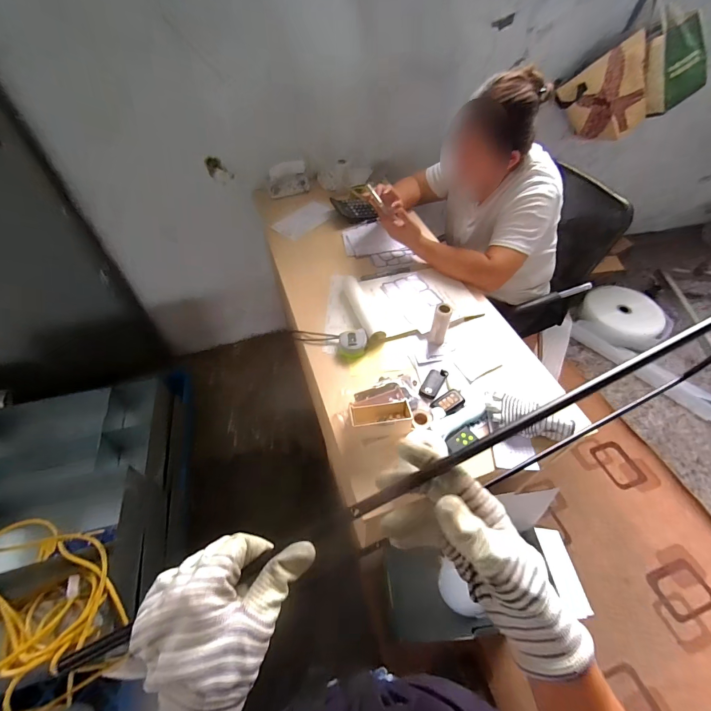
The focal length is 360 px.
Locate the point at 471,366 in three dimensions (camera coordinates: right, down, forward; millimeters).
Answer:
(260, 25, 799)

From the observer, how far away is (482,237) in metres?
1.051

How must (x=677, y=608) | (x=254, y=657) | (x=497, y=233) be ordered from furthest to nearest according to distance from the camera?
(x=677, y=608), (x=497, y=233), (x=254, y=657)

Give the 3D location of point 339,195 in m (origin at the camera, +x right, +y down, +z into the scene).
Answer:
(-0.057, -0.564, 1.258)

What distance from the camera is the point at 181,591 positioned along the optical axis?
0.219 metres

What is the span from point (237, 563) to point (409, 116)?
1.447 metres

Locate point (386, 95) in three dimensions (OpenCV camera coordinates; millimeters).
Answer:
(105, -885, 1215)

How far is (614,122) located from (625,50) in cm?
21.8

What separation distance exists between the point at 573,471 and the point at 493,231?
3.162ft

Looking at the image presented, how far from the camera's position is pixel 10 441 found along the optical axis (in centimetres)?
109.2

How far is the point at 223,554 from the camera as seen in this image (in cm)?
23.6

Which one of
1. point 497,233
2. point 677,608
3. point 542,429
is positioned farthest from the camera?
point 677,608

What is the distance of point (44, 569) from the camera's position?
31.76 inches

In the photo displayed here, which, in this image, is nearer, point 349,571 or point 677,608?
point 677,608

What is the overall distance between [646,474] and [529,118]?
132.5 centimetres

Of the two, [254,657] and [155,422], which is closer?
[254,657]

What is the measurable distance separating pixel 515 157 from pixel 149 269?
133.3cm

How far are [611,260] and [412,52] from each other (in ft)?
4.974

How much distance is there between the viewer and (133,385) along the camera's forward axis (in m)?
1.384

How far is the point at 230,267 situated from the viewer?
64.26 inches

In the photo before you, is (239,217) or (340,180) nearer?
(340,180)

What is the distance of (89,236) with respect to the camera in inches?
47.56

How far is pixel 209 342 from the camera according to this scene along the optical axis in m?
1.718
